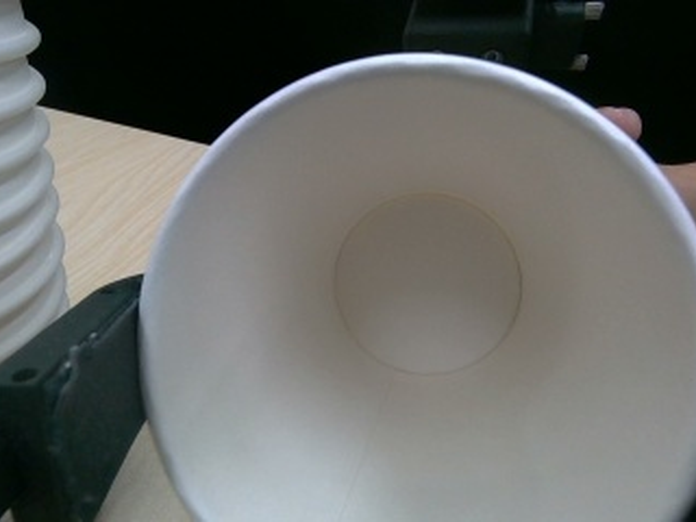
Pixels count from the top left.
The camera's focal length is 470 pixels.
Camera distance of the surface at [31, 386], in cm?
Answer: 6 cm
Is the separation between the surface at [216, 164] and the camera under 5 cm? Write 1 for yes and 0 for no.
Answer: 0
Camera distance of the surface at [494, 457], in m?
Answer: 0.10 m
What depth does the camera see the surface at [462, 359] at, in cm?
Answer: 13 cm
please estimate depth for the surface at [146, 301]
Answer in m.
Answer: 0.08 m
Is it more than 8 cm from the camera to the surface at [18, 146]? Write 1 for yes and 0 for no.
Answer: 1
